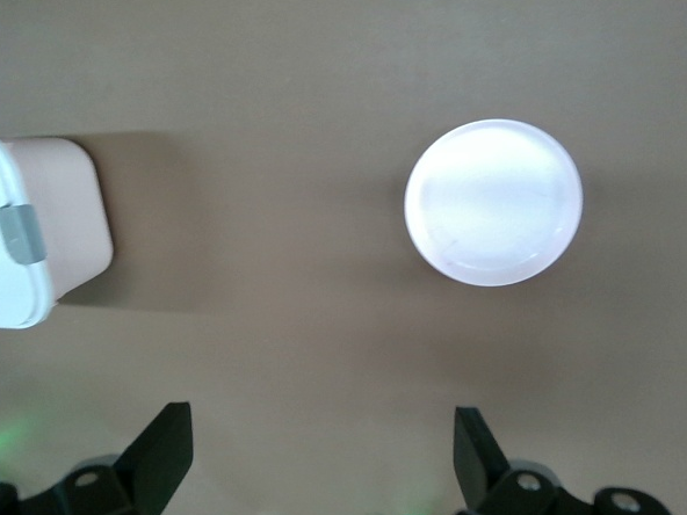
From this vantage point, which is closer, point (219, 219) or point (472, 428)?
point (472, 428)

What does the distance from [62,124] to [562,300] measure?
0.687 metres

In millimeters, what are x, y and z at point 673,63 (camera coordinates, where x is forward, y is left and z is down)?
(411, -313, -185)

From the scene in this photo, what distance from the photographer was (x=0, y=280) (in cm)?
53.1

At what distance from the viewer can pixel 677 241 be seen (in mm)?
456

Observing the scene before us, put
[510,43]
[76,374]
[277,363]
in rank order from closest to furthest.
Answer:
[510,43]
[277,363]
[76,374]

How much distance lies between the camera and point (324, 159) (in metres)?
0.534

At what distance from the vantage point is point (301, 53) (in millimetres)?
504

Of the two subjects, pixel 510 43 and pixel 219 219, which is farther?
pixel 219 219

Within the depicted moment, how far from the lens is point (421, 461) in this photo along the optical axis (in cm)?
62.8

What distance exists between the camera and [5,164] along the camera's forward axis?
0.483m

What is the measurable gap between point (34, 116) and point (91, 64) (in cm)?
12.7

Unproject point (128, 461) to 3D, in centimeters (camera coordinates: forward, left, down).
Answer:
(11.7, 5.6, 5.3)

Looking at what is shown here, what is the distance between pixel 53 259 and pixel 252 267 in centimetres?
23.5

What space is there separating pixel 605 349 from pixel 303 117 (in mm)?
443

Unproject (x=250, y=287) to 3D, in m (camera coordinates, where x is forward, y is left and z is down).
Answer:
(0.617, 0.127, 0.040)

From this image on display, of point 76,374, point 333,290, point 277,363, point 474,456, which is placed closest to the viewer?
point 474,456

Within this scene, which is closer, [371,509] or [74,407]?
[371,509]

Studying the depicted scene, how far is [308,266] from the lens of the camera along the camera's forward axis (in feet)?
1.914

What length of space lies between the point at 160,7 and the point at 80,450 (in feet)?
2.485

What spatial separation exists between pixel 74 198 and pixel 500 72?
1.759 ft

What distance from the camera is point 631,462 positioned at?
0.543 metres

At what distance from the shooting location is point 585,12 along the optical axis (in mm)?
418
